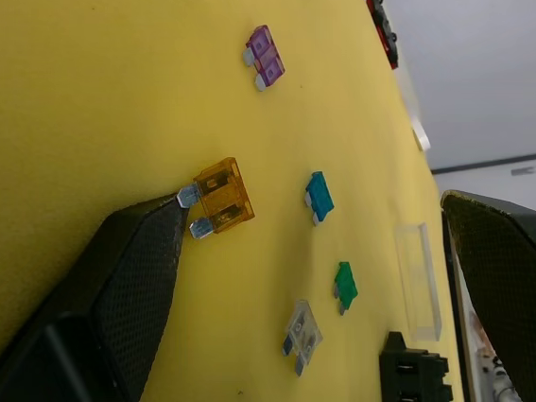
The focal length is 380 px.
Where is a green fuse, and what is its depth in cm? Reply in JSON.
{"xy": [345, 287], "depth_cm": 17.2}
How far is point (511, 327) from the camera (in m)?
0.068
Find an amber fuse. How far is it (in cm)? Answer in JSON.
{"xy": [221, 200], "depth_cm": 9.7}
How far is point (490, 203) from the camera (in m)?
0.082
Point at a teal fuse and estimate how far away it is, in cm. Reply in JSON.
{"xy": [320, 198], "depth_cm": 16.2}
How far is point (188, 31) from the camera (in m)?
0.105
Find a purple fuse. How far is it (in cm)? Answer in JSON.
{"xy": [265, 57], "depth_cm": 13.4}
